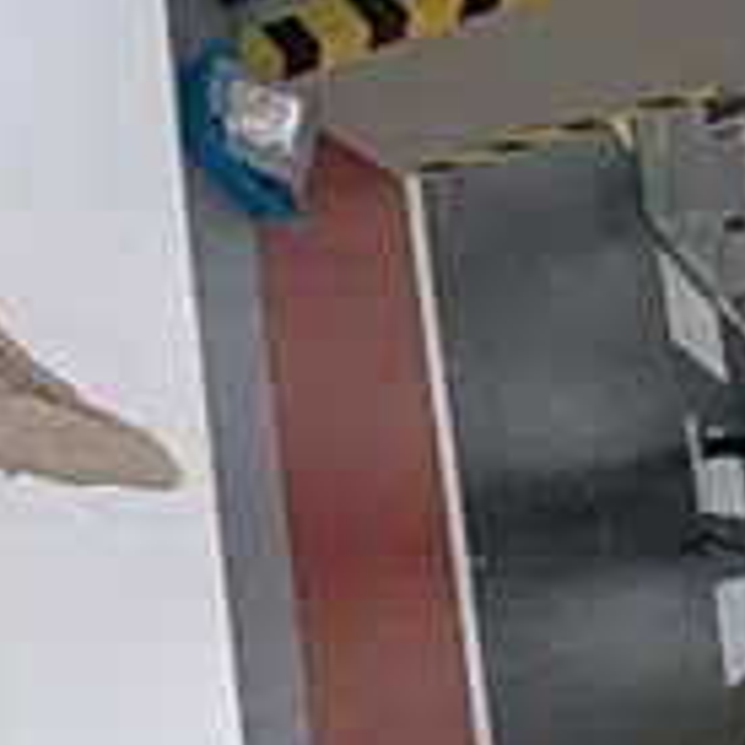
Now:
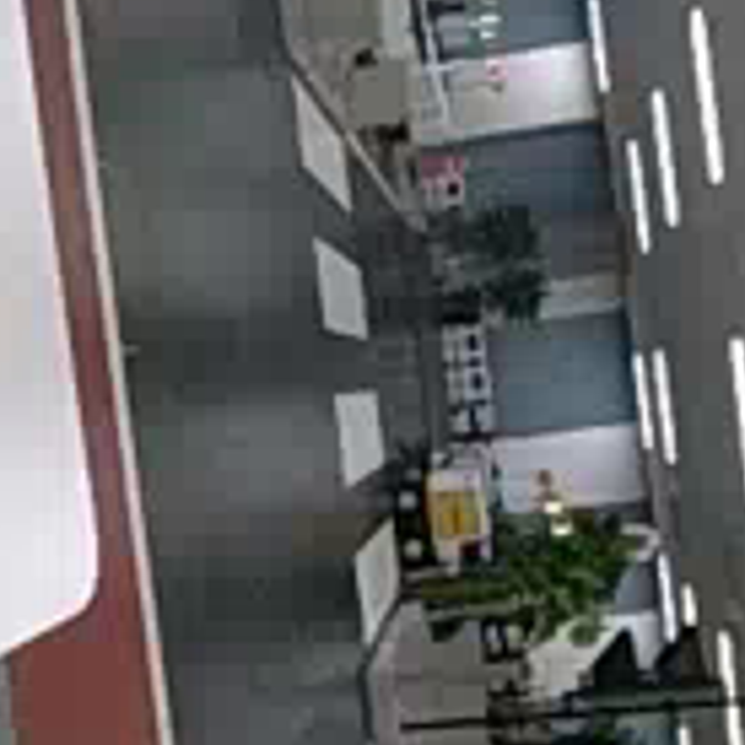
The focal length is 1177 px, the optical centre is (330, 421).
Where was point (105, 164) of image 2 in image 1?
[453, 364]
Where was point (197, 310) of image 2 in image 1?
[552, 498]
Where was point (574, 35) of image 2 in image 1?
out of view
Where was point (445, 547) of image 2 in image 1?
out of view
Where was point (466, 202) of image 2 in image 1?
out of view
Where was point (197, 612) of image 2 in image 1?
out of view
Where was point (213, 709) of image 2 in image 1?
out of view
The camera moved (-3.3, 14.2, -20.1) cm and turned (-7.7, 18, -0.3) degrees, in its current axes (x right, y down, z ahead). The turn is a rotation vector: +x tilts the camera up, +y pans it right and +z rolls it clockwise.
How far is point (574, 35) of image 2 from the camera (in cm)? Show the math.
Same point in image 1: out of view, so can't triangulate
Depth ~ 1004.3 cm
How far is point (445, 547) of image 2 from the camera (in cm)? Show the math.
Same point in image 1: out of view, so can't triangulate
Depth ~ 909.3 cm
